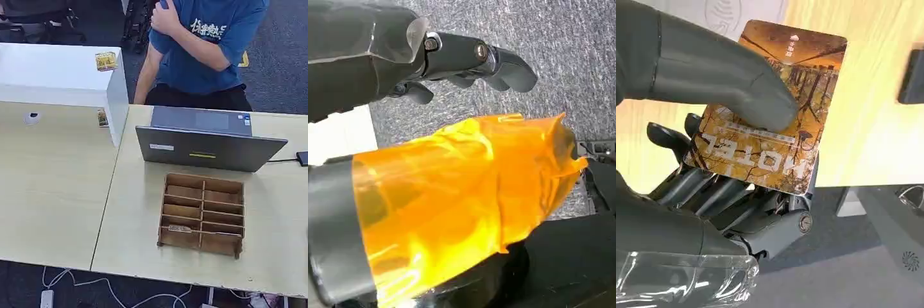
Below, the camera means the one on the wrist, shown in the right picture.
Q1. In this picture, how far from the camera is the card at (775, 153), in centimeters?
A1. 11.7 centimetres.

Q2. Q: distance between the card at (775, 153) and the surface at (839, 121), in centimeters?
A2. 24.5 centimetres.

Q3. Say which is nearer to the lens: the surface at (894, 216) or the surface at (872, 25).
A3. The surface at (872, 25).

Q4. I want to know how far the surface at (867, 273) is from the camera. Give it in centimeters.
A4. 223.5 centimetres.

